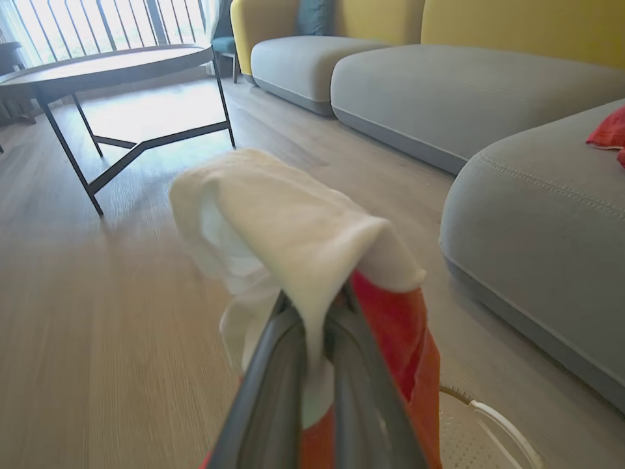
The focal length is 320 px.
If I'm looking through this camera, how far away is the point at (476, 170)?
Around 54.9 cm
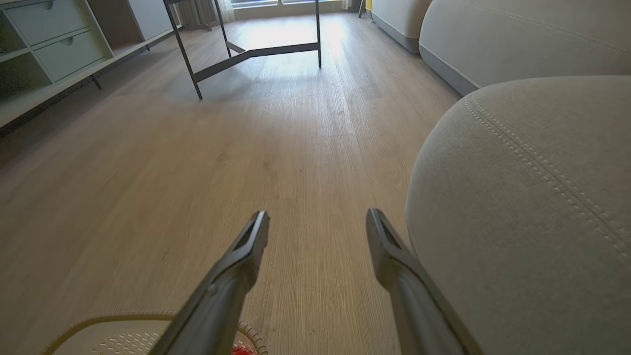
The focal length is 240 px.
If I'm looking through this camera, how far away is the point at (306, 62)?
Around 147.7 cm
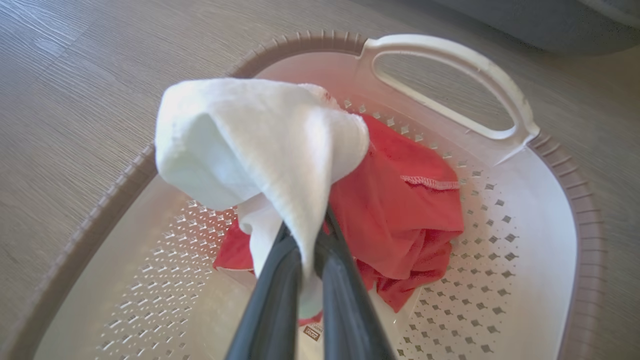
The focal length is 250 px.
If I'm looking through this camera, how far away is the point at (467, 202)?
Around 19.1 cm
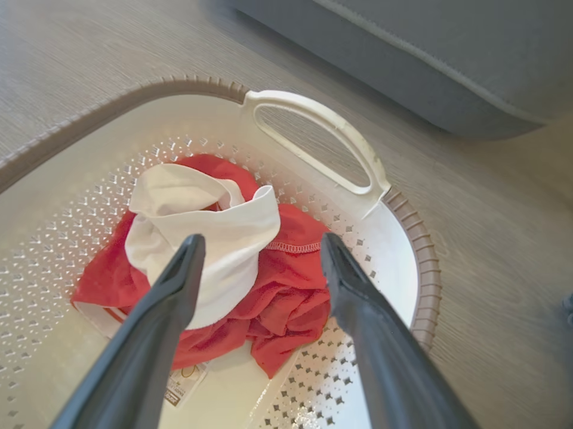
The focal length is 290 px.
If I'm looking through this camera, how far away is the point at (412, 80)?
Around 34.8 cm
